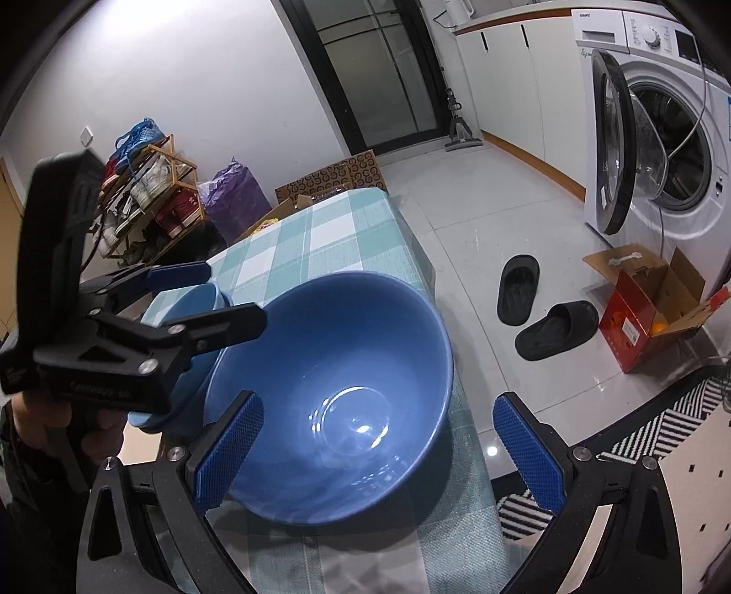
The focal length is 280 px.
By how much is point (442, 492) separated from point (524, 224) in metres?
1.084

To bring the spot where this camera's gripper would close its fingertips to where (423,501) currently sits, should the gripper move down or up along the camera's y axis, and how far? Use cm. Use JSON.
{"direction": "down", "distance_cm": 9.3}

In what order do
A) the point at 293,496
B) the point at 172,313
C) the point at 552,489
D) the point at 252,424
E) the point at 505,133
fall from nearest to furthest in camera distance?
1. the point at 552,489
2. the point at 252,424
3. the point at 293,496
4. the point at 172,313
5. the point at 505,133

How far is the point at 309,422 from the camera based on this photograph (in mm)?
217

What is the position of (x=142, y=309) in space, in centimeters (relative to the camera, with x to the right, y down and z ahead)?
(-178.8, -5.5, 156.3)

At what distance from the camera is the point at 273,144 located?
40.55 inches

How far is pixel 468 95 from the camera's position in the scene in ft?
4.596

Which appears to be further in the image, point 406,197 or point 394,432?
point 406,197

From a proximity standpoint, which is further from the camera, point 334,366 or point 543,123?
point 543,123

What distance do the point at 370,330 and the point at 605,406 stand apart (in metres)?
0.657

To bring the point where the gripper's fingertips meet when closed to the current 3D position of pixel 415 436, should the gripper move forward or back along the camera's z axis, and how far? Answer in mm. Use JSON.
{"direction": "forward", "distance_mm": 31}

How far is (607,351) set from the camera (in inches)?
22.36

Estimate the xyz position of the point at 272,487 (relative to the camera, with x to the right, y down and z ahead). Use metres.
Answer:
(-0.068, 0.108, 0.144)

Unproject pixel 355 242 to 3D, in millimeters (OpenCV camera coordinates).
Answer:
(-34, -107, 395)

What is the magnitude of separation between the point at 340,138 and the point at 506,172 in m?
0.896

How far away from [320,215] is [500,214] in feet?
2.856

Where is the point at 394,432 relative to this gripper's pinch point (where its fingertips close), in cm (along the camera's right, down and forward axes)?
(1.0, 4.8, 6.2)

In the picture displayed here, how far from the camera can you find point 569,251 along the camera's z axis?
81.3 cm

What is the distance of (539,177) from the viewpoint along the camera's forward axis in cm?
115.2

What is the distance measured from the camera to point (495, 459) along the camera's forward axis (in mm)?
535

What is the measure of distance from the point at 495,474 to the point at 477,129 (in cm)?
205.9

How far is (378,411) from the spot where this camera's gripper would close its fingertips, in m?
0.088

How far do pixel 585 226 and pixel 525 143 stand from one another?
0.660 meters

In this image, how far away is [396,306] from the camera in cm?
19.1

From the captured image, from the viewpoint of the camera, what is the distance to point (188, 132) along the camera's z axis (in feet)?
2.794

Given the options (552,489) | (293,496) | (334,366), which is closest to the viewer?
(552,489)

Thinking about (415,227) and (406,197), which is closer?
(415,227)
